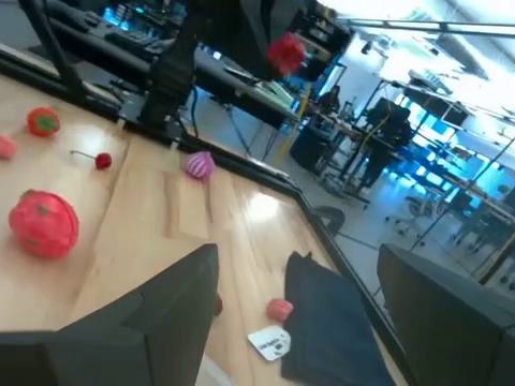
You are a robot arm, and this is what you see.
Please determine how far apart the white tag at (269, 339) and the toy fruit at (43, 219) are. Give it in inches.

9.5in

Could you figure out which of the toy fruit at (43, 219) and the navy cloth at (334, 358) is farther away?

the navy cloth

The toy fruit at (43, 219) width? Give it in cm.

5.7cm

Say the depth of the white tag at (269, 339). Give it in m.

0.363m

